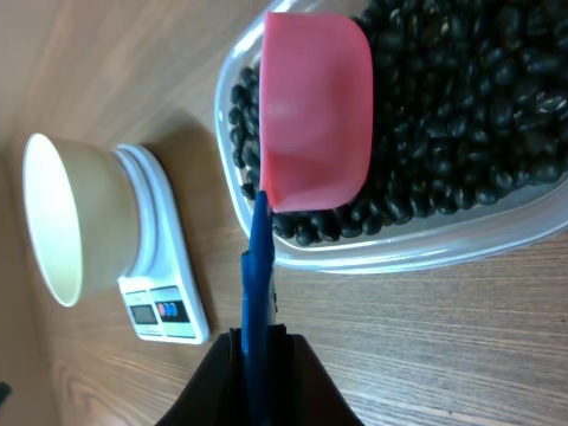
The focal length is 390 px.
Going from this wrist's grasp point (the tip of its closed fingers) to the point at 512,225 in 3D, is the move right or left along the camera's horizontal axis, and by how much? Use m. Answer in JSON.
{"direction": "right", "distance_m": 0.075}

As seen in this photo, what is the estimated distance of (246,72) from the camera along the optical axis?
0.182 metres

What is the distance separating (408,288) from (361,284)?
32 mm

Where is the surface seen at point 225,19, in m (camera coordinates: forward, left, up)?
(0.292, 0.045, 0.149)

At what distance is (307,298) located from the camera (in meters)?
0.279

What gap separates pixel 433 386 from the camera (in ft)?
0.723

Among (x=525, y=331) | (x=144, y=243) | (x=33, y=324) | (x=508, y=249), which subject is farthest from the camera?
(x=33, y=324)

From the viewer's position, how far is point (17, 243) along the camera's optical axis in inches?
38.43

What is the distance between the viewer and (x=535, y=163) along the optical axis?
136mm

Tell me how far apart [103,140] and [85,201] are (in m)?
0.215

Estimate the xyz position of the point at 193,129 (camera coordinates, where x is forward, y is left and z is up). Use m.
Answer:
(0.343, 0.082, 0.075)

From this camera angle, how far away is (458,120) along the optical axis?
157 mm

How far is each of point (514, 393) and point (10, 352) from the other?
3.680 feet

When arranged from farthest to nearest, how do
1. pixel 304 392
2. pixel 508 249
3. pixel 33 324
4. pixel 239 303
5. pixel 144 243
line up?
pixel 33 324 > pixel 144 243 > pixel 239 303 > pixel 508 249 > pixel 304 392

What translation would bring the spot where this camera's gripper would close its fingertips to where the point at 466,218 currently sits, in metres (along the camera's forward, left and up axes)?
(0.061, -0.077, 0.033)

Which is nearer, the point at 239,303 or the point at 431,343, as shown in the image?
the point at 431,343

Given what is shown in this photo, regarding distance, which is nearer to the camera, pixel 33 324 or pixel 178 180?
pixel 178 180

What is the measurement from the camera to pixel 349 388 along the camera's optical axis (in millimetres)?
264

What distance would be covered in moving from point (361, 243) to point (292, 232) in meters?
0.035

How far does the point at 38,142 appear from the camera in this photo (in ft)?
1.142

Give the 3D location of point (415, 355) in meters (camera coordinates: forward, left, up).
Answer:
(0.226, -0.076, -0.083)

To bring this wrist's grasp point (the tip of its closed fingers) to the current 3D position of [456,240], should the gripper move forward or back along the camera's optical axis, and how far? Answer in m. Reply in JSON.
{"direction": "forward", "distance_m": 0.036}

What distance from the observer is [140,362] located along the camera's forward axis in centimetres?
51.8

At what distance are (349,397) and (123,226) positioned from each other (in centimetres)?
23.3

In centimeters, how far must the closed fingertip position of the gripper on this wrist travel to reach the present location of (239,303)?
24.8

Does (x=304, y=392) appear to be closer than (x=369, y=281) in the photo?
Yes
